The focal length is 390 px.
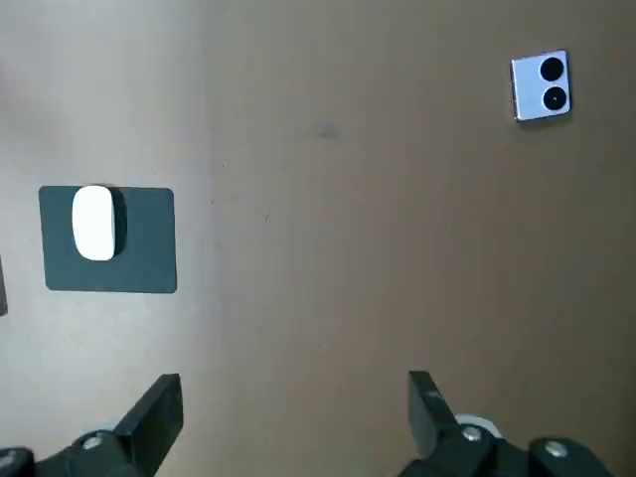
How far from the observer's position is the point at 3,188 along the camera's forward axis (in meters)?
0.584

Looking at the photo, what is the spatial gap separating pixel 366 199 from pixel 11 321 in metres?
0.596

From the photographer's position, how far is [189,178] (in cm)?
57.5

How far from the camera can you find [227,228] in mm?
584

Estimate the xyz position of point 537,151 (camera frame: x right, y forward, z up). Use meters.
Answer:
(0.318, 0.559, 0.130)

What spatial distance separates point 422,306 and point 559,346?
0.739ft

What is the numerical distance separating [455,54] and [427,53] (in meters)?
0.040

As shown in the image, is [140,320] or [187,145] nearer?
[187,145]

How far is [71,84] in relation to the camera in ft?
1.842

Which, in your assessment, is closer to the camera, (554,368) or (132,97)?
(132,97)

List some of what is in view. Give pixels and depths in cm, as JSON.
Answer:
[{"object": "mouse", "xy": [95, 222], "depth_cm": 57.2}]

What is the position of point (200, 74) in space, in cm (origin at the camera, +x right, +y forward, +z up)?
(-17.3, 55.5, 24.1)

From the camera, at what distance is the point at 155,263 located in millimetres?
594

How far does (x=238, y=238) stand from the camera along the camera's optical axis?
0.586m

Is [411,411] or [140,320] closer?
[411,411]

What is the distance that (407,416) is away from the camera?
2.021ft

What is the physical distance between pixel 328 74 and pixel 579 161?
38.9cm

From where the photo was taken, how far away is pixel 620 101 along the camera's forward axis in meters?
0.547
